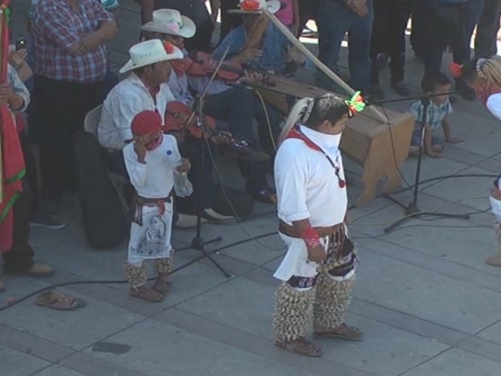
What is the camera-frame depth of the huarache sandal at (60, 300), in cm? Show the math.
Edges: (38, 295), (84, 306)
Physical size parallel to the image plane ≈ 28.3 cm
Size in pixels = √((84 - 38)² + (306 - 295)²) = 47 px
Focal length ≈ 2290 px
Distance = focal length · physical size / size in pixels = 2290 · 28.3 / 47 = 1378.9 cm
